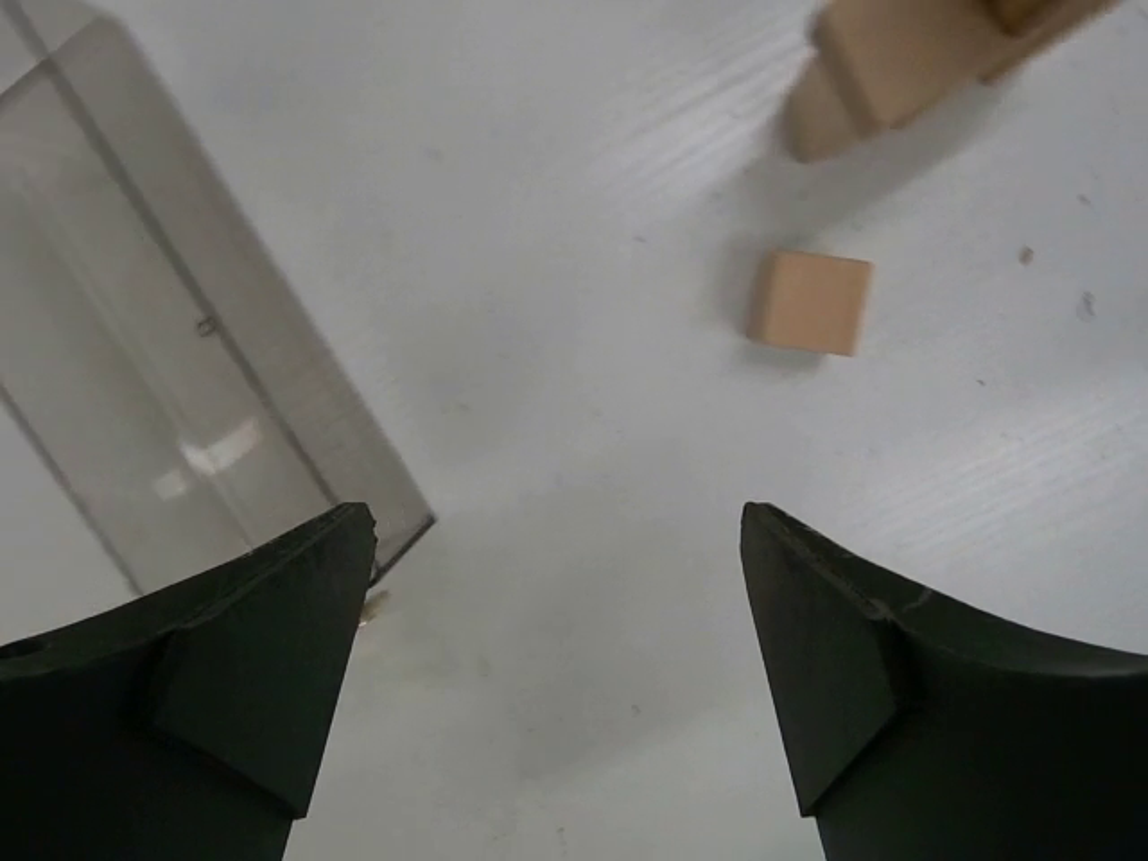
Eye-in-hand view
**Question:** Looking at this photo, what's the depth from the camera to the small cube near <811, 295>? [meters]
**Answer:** 0.218 m.

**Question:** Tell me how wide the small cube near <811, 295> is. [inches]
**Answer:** 1.3 in.

